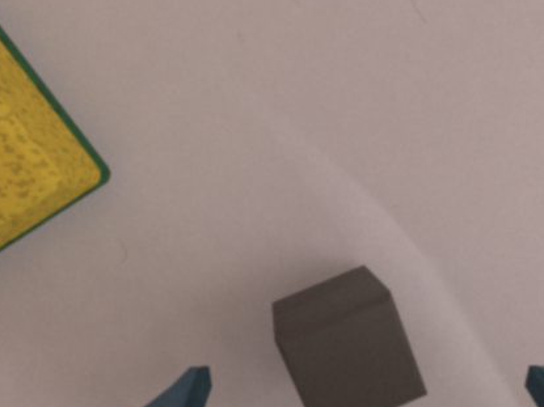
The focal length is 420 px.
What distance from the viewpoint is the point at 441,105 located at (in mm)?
110

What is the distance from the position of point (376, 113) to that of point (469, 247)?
46 millimetres

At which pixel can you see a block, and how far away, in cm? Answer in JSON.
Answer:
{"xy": [346, 351], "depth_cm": 8.8}

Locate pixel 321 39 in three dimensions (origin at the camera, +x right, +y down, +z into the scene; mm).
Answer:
(13, -40, 108)

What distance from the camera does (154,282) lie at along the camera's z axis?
0.113 metres

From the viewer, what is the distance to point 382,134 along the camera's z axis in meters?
0.111

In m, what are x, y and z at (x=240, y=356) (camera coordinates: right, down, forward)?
(-0.008, 0.043, 0.116)

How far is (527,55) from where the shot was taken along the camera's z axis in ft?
0.358

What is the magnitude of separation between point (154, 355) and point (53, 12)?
0.282 ft

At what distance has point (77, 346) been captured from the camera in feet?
0.376

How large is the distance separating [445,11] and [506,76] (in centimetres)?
2.4

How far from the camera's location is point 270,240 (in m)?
0.113

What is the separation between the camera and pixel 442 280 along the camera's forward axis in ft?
0.377

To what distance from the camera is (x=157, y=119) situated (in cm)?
10.9

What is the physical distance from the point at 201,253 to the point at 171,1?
6.0 cm
